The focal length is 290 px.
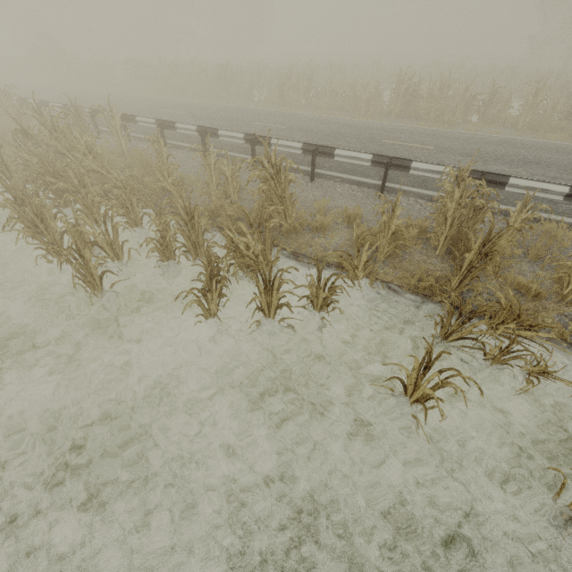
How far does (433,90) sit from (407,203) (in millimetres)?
10620

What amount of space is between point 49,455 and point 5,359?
83.6 inches

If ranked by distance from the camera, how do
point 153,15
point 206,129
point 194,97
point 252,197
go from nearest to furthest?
point 252,197 < point 206,129 < point 194,97 < point 153,15

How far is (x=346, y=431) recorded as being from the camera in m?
3.80

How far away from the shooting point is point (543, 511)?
315 cm

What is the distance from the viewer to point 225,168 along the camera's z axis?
677cm

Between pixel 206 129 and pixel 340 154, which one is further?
pixel 206 129

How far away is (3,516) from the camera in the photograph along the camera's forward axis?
313cm

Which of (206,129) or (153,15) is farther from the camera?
(153,15)

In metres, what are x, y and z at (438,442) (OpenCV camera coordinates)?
(1.97, 2.02, 3.69)

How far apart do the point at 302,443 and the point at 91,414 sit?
2.94 m

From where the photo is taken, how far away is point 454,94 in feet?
47.3

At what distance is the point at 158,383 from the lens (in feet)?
14.2

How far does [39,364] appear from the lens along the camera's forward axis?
4.58 m

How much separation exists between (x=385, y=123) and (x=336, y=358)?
41.0 feet

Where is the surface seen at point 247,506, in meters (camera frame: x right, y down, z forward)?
(-0.43, 2.46, 3.19)

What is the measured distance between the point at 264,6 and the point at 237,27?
491 centimetres

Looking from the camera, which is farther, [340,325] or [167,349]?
[340,325]

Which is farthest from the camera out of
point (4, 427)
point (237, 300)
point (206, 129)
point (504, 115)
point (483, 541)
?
point (504, 115)

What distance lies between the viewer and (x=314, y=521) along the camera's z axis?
122 inches

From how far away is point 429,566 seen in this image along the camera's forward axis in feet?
9.28
